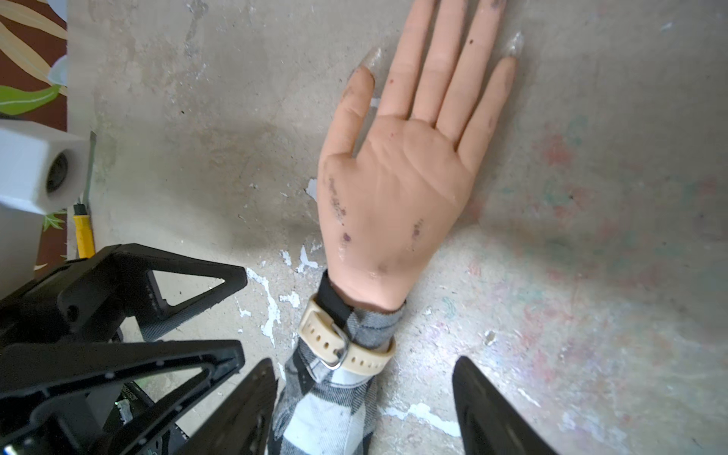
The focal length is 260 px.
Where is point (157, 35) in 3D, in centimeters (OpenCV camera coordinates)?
(-23.9, -20.9, 29.8)

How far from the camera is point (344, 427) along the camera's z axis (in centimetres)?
14.8

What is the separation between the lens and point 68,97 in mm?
426

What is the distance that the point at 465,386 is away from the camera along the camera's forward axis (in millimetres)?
85

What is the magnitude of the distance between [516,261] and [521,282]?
0.039ft

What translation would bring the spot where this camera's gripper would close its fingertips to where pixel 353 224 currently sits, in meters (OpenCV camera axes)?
(-0.005, -0.052, 0.046)

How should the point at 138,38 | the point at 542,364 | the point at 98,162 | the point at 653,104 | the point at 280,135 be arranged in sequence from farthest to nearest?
the point at 98,162 > the point at 138,38 > the point at 280,135 > the point at 542,364 > the point at 653,104

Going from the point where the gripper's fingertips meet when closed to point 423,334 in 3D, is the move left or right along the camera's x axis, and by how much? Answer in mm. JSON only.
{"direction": "right", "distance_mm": 42}

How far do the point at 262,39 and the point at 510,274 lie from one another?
263mm

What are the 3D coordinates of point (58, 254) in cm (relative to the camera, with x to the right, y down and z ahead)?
(-57.9, 5.0, 48.7)

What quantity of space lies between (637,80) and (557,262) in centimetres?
8.9

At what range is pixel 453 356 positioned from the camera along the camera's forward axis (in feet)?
0.548

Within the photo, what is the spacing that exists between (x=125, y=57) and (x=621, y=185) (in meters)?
0.520

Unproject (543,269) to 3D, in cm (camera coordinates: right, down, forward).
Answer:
(10.2, 2.2, 14.2)

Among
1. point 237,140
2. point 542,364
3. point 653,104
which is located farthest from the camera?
point 237,140

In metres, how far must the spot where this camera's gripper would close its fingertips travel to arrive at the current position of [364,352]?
0.047

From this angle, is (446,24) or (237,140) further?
(237,140)

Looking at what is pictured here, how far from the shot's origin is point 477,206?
15.6 cm

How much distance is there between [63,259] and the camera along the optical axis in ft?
1.602

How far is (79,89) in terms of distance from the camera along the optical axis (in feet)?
1.333

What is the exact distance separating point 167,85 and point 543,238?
15.43 inches

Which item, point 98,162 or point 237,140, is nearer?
point 237,140

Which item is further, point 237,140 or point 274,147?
point 237,140

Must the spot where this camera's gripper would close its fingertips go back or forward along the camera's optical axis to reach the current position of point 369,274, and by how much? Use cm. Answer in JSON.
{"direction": "forward", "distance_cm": 4.5}

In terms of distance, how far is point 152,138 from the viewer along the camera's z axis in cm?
31.6

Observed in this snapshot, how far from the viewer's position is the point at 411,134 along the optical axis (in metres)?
0.142

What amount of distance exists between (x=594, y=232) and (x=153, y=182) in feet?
1.406
